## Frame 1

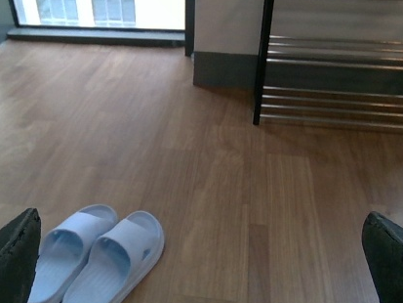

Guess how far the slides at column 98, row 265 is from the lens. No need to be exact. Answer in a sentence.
The slides at column 98, row 265 lie at roughly 0.68 meters from the camera.
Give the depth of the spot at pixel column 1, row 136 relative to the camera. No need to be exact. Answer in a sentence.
Relative to the camera, the spot at pixel column 1, row 136 sits at a depth of 1.03 meters.
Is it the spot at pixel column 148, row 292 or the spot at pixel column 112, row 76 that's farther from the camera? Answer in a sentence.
Of the spot at pixel column 148, row 292 and the spot at pixel column 112, row 76, the more distant from the viewpoint is the spot at pixel column 112, row 76.
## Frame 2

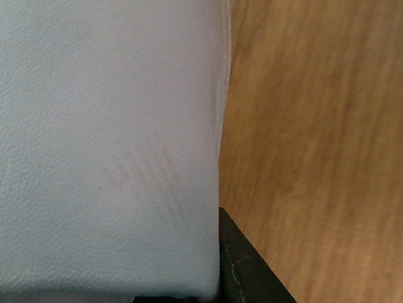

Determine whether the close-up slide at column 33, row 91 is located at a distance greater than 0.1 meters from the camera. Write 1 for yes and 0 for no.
0
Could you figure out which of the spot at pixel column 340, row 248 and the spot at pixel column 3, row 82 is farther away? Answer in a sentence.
As for the spot at pixel column 340, row 248 and the spot at pixel column 3, row 82, the farther away is the spot at pixel column 340, row 248.
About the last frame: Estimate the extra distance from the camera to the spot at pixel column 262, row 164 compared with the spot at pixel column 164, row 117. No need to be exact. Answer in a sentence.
The offset in depth of the spot at pixel column 262, row 164 relative to the spot at pixel column 164, row 117 is 0.13 meters.
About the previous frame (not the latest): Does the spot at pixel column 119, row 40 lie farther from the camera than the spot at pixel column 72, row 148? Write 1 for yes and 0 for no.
1
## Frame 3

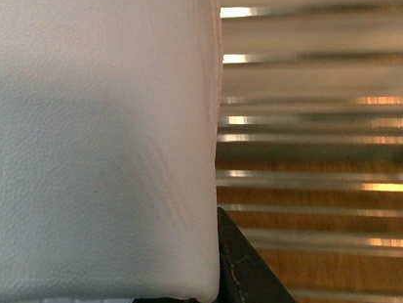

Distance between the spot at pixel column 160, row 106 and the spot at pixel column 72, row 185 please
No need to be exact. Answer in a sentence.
The distance from the spot at pixel column 160, row 106 to the spot at pixel column 72, row 185 is 0.02 meters.
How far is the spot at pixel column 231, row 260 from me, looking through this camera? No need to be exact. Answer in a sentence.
The camera is separated from the spot at pixel column 231, row 260 by 0.08 meters.
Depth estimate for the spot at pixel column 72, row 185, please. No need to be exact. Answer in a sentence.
The spot at pixel column 72, row 185 lies at roughly 0.06 meters from the camera.
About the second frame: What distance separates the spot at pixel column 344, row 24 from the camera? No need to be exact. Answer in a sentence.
The spot at pixel column 344, row 24 is at a depth of 0.21 meters.
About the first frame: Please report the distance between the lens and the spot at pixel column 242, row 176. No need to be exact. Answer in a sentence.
In camera coordinates, the spot at pixel column 242, row 176 has a depth of 0.93 meters.
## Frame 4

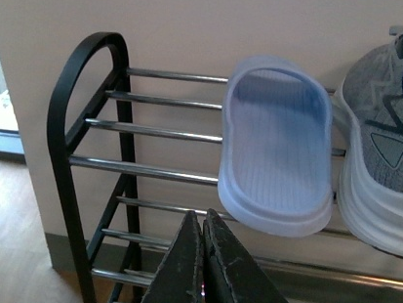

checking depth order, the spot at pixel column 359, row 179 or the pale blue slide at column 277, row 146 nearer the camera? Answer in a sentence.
Comparing the spot at pixel column 359, row 179 with the pale blue slide at column 277, row 146, the nearer to the camera is the spot at pixel column 359, row 179.
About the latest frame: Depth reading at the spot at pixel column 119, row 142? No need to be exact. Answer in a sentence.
The z-distance from the camera to the spot at pixel column 119, row 142 is 0.58 meters.
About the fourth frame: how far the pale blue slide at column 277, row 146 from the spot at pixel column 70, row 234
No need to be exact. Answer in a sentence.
The segment joining the pale blue slide at column 277, row 146 and the spot at pixel column 70, row 234 has a length of 0.23 meters.
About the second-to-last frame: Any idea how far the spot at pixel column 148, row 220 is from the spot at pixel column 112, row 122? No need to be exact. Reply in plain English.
Straight-line distance, the spot at pixel column 148, row 220 to the spot at pixel column 112, row 122: 0.02 meters.
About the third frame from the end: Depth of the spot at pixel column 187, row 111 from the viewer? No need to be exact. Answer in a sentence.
In camera coordinates, the spot at pixel column 187, row 111 has a depth of 0.07 meters.
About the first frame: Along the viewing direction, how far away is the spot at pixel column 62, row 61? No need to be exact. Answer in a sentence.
The estimated depth of the spot at pixel column 62, row 61 from the camera is 1.47 meters.
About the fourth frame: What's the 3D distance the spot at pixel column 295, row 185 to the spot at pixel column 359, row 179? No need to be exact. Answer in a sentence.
The 3D distance between the spot at pixel column 295, row 185 and the spot at pixel column 359, row 179 comes to 0.04 meters.
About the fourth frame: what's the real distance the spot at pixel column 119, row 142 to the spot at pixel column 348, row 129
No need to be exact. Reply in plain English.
Straight-line distance, the spot at pixel column 119, row 142 to the spot at pixel column 348, row 129: 0.35 meters.
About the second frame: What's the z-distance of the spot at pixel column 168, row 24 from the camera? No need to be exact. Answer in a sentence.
The spot at pixel column 168, row 24 sits 0.07 meters from the camera.
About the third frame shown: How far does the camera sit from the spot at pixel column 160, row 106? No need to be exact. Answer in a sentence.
The spot at pixel column 160, row 106 has a depth from the camera of 0.07 meters.
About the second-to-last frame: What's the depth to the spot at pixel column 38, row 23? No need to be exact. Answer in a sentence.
The spot at pixel column 38, row 23 has a depth from the camera of 0.06 meters.
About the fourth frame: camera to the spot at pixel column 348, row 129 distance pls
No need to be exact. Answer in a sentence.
Relative to the camera, the spot at pixel column 348, row 129 sits at a depth of 0.33 meters.
